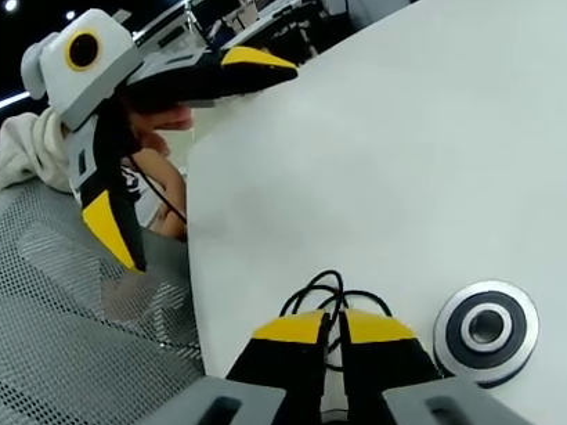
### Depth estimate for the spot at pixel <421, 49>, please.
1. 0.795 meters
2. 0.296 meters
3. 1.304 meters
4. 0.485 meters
2

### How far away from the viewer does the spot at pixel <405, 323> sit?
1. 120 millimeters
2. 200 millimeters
1

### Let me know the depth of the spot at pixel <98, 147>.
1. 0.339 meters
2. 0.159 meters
2

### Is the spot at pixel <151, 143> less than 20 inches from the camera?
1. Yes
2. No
1

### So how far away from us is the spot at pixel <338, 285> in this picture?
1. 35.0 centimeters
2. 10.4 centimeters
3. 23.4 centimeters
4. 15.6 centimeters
4

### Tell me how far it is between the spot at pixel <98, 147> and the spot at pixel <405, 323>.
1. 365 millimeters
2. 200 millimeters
2

